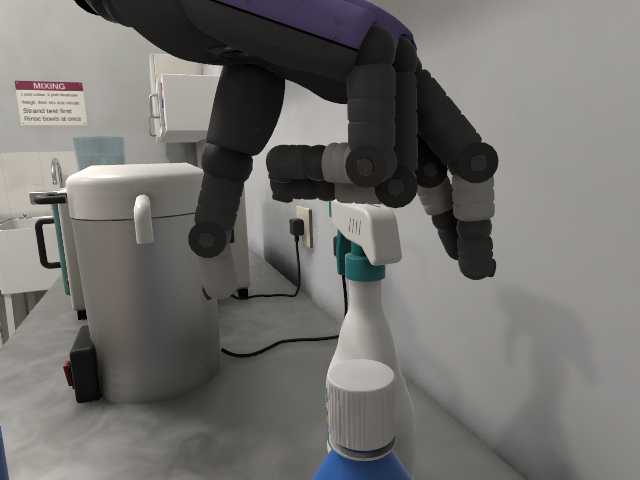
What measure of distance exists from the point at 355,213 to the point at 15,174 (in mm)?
3035

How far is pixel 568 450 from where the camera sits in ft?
1.21

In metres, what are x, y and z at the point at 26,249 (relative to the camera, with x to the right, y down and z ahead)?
(-1.517, 0.049, 2.243)

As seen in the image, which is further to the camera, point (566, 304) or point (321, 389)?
point (321, 389)

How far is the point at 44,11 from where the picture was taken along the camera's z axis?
8.509 ft

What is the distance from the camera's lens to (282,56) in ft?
0.44

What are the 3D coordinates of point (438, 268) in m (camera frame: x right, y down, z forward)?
(0.141, 0.034, 0.515)

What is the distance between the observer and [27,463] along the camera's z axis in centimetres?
45.5

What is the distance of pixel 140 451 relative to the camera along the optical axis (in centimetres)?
46.9

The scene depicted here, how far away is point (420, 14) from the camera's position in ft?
1.65

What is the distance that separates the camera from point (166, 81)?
5.091ft

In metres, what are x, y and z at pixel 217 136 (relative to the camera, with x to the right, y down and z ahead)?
(-0.043, -0.044, 0.183)

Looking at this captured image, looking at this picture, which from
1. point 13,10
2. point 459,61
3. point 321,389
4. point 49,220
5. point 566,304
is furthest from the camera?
point 13,10

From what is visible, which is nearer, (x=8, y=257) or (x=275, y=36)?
(x=275, y=36)

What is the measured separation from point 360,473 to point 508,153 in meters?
0.31

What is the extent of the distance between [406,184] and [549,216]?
266 millimetres

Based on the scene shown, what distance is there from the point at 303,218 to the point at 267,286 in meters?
0.23

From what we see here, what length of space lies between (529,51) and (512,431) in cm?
35.3

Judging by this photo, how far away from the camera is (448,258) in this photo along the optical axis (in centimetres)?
49.6

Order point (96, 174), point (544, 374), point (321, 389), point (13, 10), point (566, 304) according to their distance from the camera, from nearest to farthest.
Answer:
1. point (566, 304)
2. point (544, 374)
3. point (96, 174)
4. point (321, 389)
5. point (13, 10)

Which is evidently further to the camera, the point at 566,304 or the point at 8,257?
the point at 8,257

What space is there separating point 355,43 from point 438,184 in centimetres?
8.3

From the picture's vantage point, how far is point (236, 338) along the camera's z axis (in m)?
0.76
